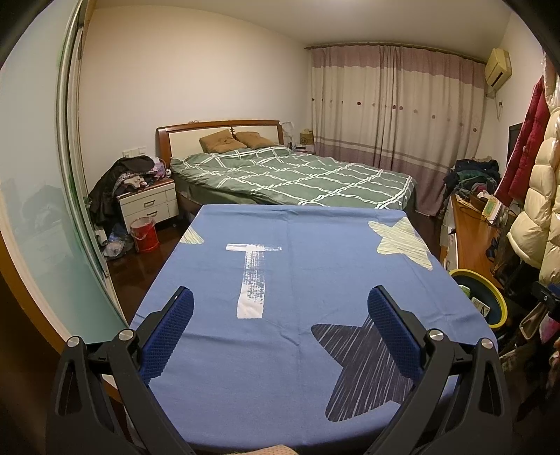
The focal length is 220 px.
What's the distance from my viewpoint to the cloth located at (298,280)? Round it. 38 cm
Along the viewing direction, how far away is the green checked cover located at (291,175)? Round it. 175 cm
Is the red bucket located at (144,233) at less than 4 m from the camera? yep
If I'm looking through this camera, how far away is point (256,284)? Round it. 37 cm
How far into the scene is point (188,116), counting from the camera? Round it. 210 cm
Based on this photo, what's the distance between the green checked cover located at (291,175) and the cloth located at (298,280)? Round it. 148 cm
